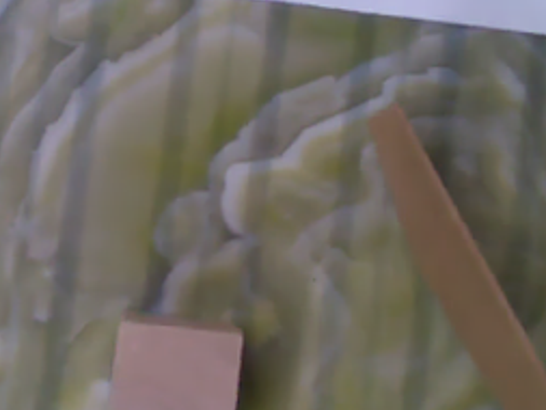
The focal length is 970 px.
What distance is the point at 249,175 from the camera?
42.7cm

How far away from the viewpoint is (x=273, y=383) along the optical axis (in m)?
0.428

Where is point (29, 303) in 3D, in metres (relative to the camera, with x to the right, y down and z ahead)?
(-0.105, 0.042, 0.414)

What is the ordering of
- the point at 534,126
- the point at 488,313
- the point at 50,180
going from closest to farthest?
the point at 488,313
the point at 50,180
the point at 534,126

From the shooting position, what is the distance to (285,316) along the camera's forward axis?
0.429 meters

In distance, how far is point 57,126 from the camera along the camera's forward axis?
41.6 centimetres

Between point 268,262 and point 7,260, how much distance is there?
0.113m

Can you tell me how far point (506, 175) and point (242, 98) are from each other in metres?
0.122

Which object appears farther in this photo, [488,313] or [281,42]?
[281,42]

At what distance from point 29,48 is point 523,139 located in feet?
0.727

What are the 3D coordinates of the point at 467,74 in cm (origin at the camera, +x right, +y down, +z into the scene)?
(8.6, -5.8, 44.0)

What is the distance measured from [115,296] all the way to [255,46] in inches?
4.95

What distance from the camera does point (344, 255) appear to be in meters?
0.432

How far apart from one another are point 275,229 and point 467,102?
4.05 inches

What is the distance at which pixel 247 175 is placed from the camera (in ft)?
1.401

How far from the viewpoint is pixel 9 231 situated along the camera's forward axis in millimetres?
413

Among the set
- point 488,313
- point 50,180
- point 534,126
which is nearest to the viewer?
point 488,313

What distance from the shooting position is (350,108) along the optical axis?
433 millimetres

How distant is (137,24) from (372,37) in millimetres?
104

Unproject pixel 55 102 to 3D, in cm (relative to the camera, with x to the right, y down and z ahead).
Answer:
(-9.4, -4.4, 41.6)

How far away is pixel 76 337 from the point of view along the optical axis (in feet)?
1.367

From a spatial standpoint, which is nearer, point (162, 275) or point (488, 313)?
point (488, 313)

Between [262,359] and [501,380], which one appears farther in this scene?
[262,359]
